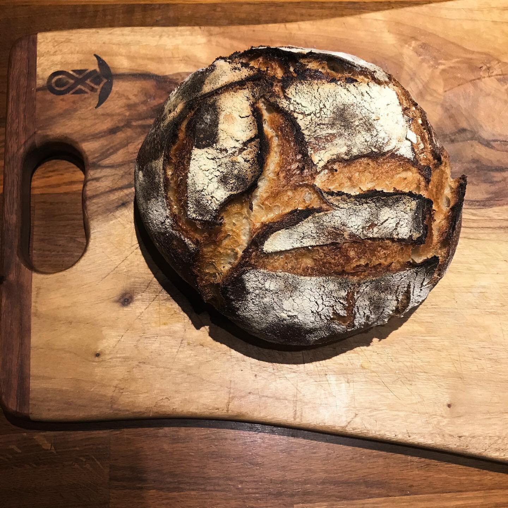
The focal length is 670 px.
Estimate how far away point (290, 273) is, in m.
0.416
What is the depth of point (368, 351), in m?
0.490
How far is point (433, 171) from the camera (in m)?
0.430
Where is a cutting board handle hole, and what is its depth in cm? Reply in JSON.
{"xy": [54, 210], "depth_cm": 51.7}
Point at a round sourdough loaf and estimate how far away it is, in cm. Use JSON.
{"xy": [300, 194], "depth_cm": 41.0}
